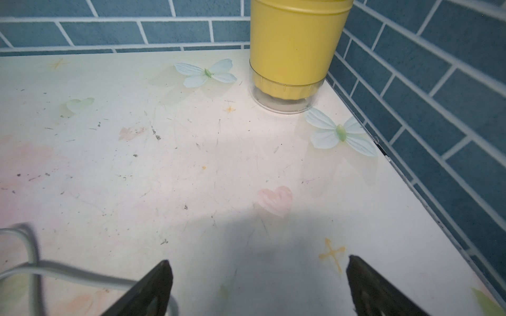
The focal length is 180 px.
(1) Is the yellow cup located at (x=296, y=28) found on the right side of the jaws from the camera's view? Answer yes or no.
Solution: Yes
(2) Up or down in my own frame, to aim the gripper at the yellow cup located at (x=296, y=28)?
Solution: Up.
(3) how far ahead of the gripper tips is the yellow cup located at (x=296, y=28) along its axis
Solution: 6.0 in forward.
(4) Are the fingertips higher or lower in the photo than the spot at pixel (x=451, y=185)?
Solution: Lower.
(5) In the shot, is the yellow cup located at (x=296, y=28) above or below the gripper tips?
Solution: Above.
